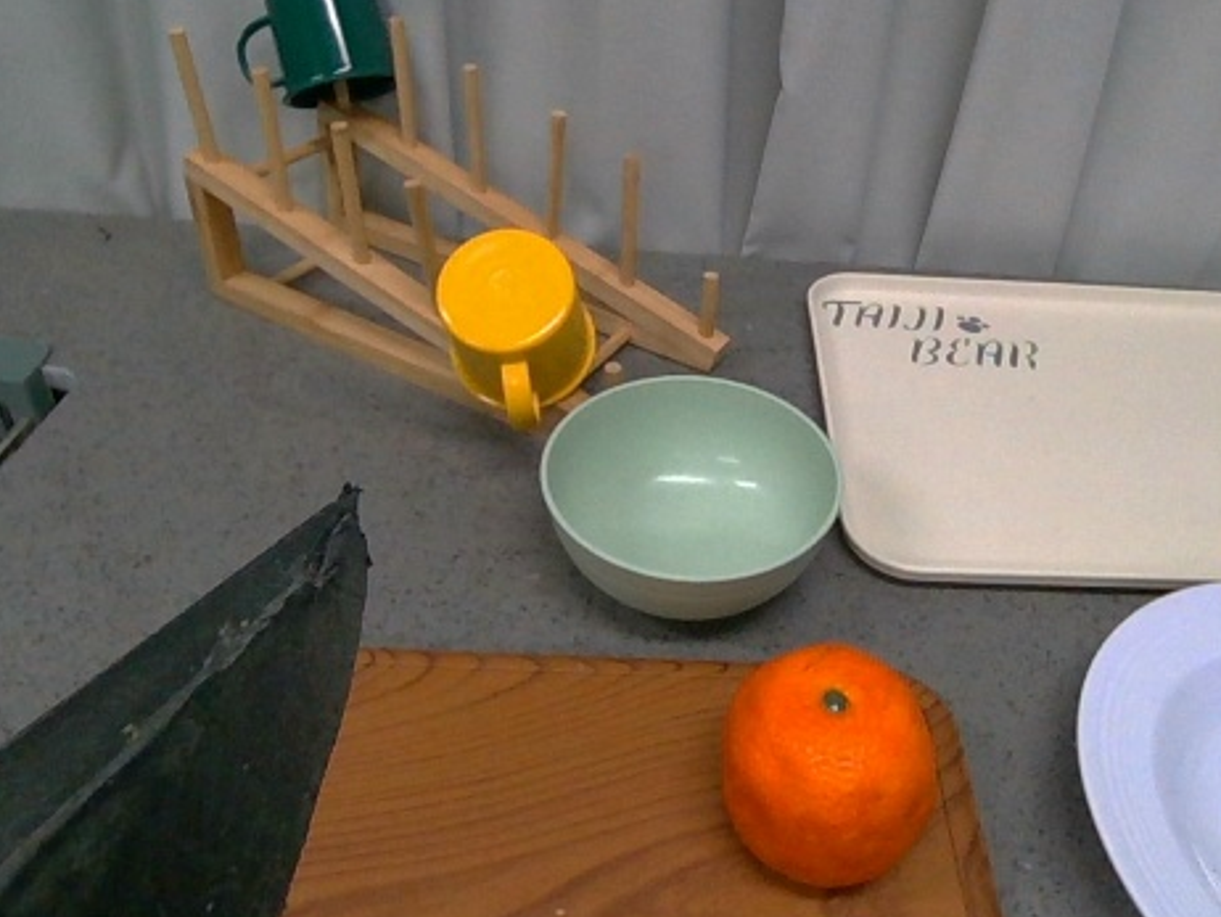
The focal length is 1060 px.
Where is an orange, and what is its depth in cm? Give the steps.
Pixel: (831, 765)
Edge pixels: (831, 643), (831, 891)
Apparent size = 891 - 643 = 248 px
Physical size ~ 8.0 cm
Distance from the camera = focal length * physical size / apparent size = 1060 * 8.0 / 248 = 34.2 cm
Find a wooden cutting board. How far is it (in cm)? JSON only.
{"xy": [545, 812], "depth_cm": 38.4}
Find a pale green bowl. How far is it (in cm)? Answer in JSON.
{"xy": [693, 487], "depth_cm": 53.0}
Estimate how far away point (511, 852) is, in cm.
37.1
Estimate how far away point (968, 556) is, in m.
0.517
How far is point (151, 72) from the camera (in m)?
0.717
